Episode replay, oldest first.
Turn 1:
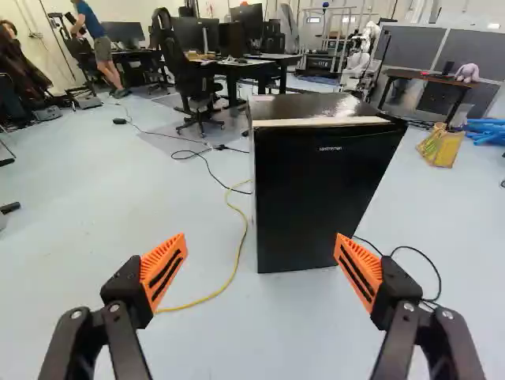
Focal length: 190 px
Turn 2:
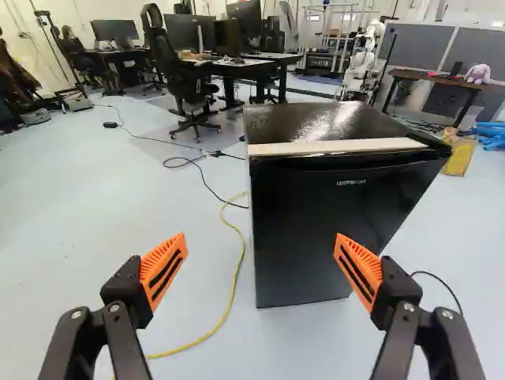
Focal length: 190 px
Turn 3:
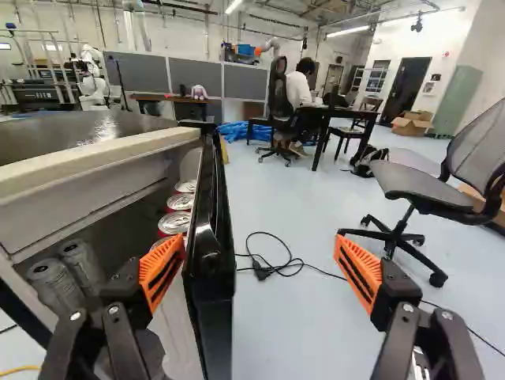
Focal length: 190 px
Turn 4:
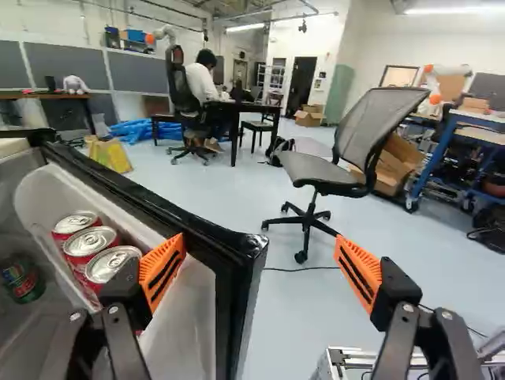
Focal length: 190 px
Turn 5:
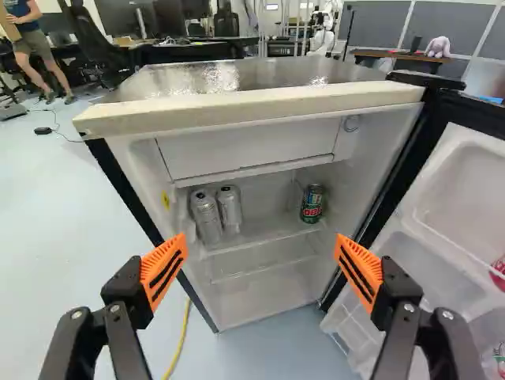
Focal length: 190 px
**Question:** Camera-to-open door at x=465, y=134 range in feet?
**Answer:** 0.8 ft

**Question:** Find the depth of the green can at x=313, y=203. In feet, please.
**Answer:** 1.7 ft

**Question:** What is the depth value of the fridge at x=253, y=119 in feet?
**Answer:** 0.7 ft

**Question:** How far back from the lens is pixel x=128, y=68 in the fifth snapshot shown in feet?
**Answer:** 4.7 ft

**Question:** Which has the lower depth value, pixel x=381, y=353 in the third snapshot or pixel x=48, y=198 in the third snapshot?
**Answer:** pixel x=381, y=353 in the third snapshot

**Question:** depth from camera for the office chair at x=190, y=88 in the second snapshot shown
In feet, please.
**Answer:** 6.0 ft

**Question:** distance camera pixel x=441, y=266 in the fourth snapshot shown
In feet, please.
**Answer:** 4.4 ft

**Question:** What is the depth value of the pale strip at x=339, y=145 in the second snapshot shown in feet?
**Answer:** 1.5 ft

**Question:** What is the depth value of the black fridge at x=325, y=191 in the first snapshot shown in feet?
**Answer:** 2.3 ft

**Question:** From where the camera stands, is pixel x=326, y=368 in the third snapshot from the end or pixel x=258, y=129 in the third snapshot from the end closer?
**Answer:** pixel x=326, y=368 in the third snapshot from the end

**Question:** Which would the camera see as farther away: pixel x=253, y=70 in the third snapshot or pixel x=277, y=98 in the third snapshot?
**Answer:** pixel x=253, y=70 in the third snapshot

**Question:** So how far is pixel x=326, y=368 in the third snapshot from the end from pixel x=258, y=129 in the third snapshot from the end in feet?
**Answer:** 11.2 ft

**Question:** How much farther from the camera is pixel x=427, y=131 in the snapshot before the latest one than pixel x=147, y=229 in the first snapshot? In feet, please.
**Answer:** 7.7 ft

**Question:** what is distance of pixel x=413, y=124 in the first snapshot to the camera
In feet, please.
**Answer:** 9.5 ft

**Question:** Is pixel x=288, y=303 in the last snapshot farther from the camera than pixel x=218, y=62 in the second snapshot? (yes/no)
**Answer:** no

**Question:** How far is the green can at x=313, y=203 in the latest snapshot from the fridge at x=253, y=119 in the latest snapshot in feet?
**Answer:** 1.2 ft

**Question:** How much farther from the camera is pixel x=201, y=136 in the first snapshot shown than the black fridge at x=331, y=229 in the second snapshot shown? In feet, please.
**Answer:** 6.1 ft

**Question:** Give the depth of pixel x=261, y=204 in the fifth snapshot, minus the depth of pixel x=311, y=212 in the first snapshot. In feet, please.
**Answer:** -0.5 ft

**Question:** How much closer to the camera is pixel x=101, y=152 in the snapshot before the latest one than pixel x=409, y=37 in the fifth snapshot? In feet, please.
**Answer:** 1.6 ft

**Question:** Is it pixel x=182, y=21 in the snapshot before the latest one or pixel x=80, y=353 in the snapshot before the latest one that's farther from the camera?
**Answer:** pixel x=182, y=21 in the snapshot before the latest one

